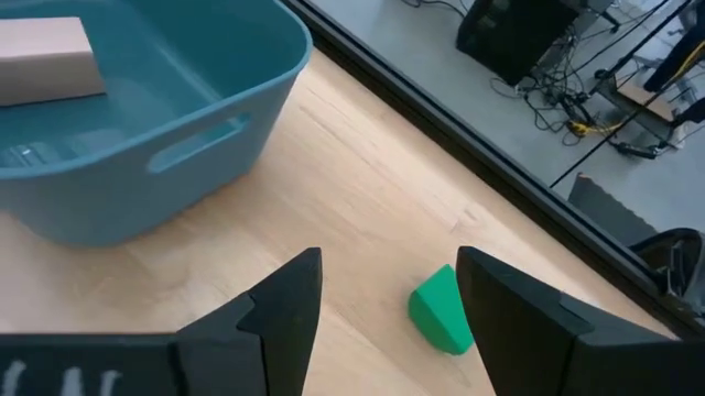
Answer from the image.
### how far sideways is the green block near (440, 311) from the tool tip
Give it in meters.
0.033 m right.

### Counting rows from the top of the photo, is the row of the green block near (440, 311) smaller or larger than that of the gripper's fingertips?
Larger.

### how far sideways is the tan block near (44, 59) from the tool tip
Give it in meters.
0.163 m left.

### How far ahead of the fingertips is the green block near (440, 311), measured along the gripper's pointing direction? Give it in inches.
2.0 in.

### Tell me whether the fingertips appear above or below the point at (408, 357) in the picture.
Above.

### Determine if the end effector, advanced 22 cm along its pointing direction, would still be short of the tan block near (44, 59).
Nope.

